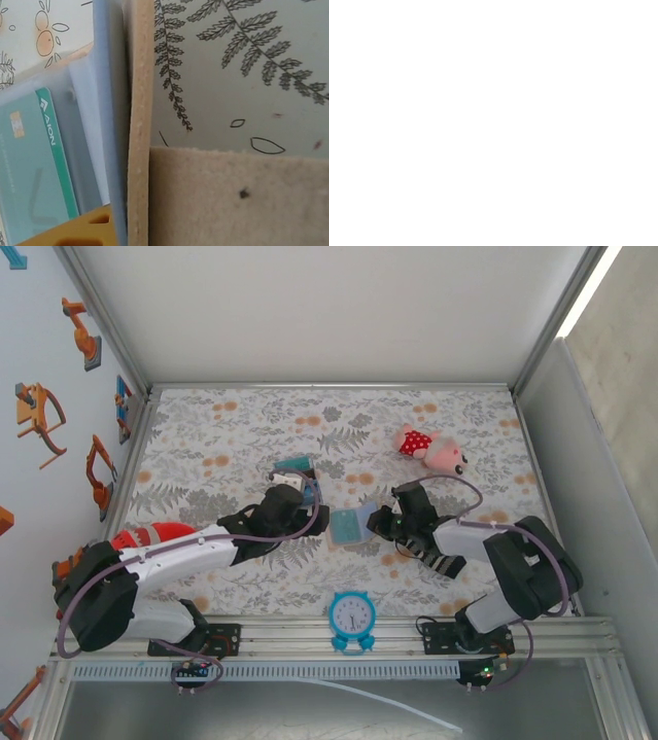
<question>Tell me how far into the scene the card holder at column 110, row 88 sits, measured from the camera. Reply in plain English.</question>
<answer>The camera is separated from the card holder at column 110, row 88 by 5.7 cm.</answer>
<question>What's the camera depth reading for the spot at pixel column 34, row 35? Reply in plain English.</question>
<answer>In this image, the depth of the spot at pixel column 34, row 35 is roughly 13.6 cm.</answer>
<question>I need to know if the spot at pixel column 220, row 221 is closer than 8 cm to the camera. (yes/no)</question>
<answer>Yes.</answer>
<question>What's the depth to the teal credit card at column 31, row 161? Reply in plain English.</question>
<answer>The teal credit card at column 31, row 161 sits 12.8 cm from the camera.</answer>
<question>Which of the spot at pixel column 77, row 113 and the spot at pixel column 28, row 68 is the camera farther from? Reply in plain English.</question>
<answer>Of the spot at pixel column 77, row 113 and the spot at pixel column 28, row 68, the one sitting further away is the spot at pixel column 28, row 68.</answer>
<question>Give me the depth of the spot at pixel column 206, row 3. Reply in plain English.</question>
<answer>The spot at pixel column 206, row 3 appears at a camera distance of 8.7 cm.</answer>
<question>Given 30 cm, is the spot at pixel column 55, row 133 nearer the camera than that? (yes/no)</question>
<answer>Yes.</answer>
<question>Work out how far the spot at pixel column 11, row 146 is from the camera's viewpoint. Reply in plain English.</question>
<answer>Relative to the camera, the spot at pixel column 11, row 146 sits at a depth of 13.6 cm.</answer>
